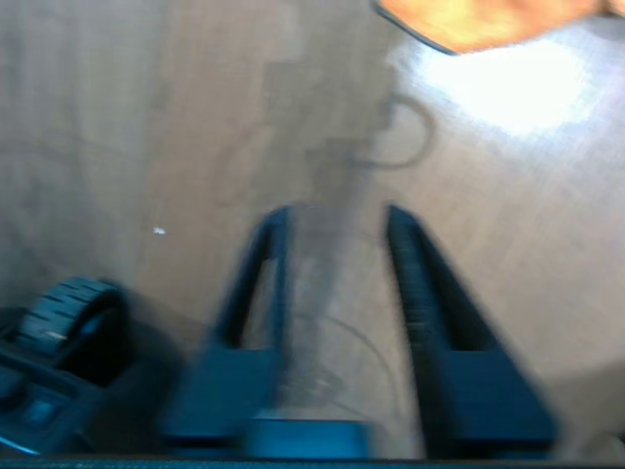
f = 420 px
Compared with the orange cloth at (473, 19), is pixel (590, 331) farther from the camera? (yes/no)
yes
